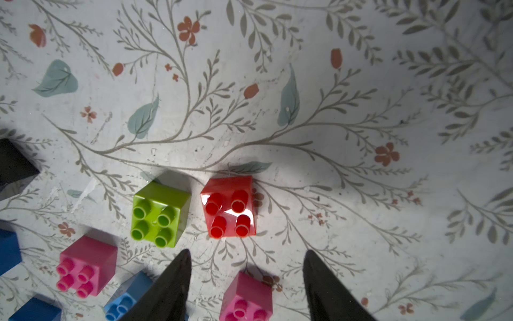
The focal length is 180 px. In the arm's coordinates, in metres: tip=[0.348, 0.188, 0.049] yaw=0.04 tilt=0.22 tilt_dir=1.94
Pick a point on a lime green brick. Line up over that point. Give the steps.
Lime green brick: pixel (159, 213)
Where the gripper would land: (252, 233)
Error right in the picture ≈ -0.062 m
Error up in the picture ≈ 0.009 m
Picture right, in the arm's axes = (cos(yaw), sin(yaw)) = (cos(0.04), sin(0.04)) = (0.999, 0.040)
Picture up, in the arm's axes = (-sin(yaw), cos(yaw)) = (-0.040, 0.999)
Move = error right × picture right + error up × picture up = -0.062 × (0.999, 0.040) + 0.009 × (-0.040, 0.999) = (-0.062, 0.007) m
Goal = tip + move = (0.348, 0.188) + (-0.062, 0.007) = (0.286, 0.195) m
Length of the move = √((-0.062)² + 0.007²) = 0.062 m
Lined up before the move (within 0.02 m)? 0.062 ≥ 0.02, so no
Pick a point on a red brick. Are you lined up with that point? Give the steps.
Red brick: pixel (228, 206)
Where the gripper would land: (252, 233)
Error right in the picture ≈ -0.015 m
Error up in the picture ≈ 0.018 m
Picture right, in the arm's axes = (cos(yaw), sin(yaw)) = (cos(0.04), sin(0.04)) = (0.999, 0.040)
Picture up, in the arm's axes = (-sin(yaw), cos(yaw)) = (-0.040, 0.999)
Move = error right × picture right + error up × picture up = -0.015 × (0.999, 0.040) + 0.018 × (-0.040, 0.999) = (-0.016, 0.017) m
Goal = tip + move = (0.348, 0.188) + (-0.016, 0.017) = (0.332, 0.205) m
Length of the move = √((-0.016)² + 0.017²) = 0.023 m
Lined up (within 0.02 m)? 0.023 ≥ 0.02, so no
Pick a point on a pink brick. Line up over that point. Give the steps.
Pink brick: pixel (247, 297)
Where the gripper would land: (252, 233)
Error right in the picture ≈ -0.004 m
Error up in the picture ≈ -0.056 m
Picture right, in the arm's axes = (cos(yaw), sin(yaw)) = (cos(0.04), sin(0.04)) = (0.999, 0.040)
Picture up, in the arm's axes = (-sin(yaw), cos(yaw)) = (-0.040, 0.999)
Move = error right × picture right + error up × picture up = -0.004 × (0.999, 0.040) + (-0.056) × (-0.040, 0.999) = (-0.002, -0.056) m
Goal = tip + move = (0.348, 0.188) + (-0.002, -0.056) = (0.346, 0.132) m
Length of the move = √((-0.002)² + (-0.056)²) = 0.056 m
Lined up before the move (within 0.02 m)? 0.056 ≥ 0.02, so no
